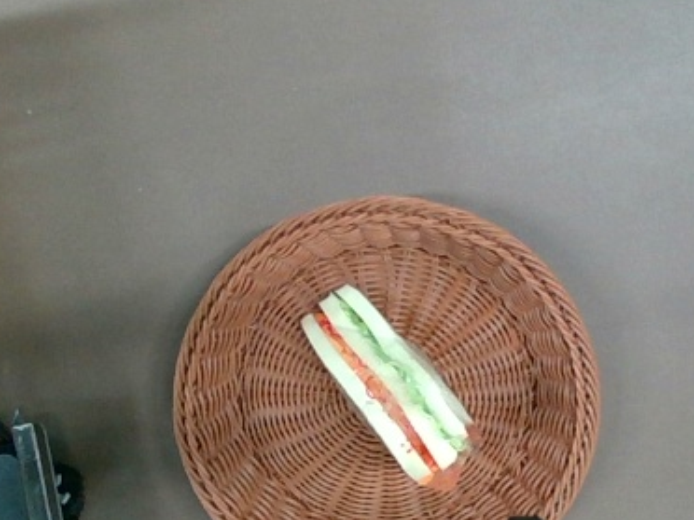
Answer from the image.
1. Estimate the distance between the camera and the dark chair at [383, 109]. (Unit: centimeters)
Can't see any dark chair
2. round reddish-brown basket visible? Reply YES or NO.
YES
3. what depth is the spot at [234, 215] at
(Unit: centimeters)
Approximately 53.8 cm
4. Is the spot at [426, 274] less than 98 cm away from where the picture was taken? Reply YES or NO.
YES
